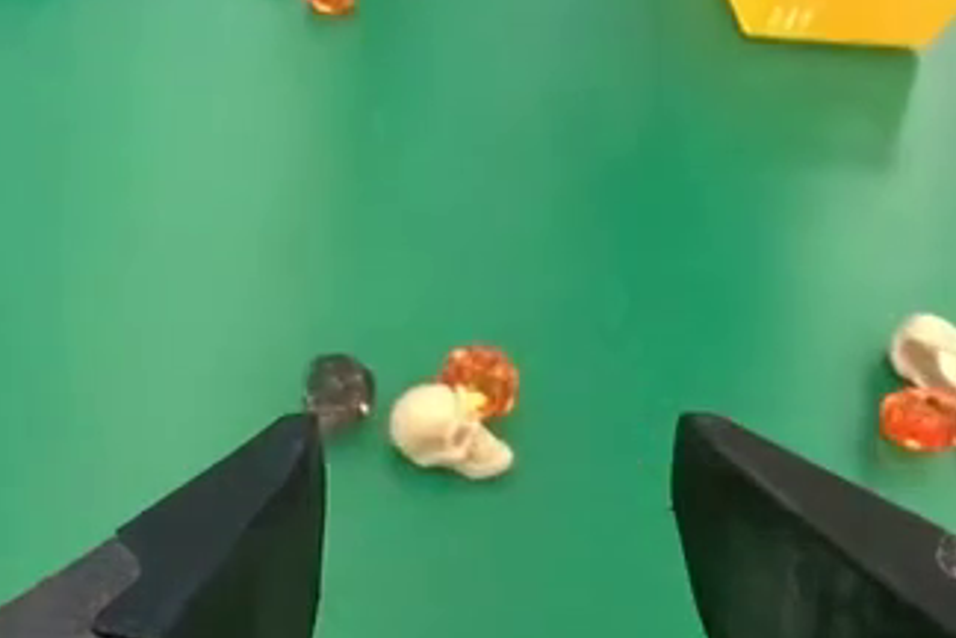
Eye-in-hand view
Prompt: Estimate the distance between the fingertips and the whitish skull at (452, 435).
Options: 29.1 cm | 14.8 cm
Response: 14.8 cm

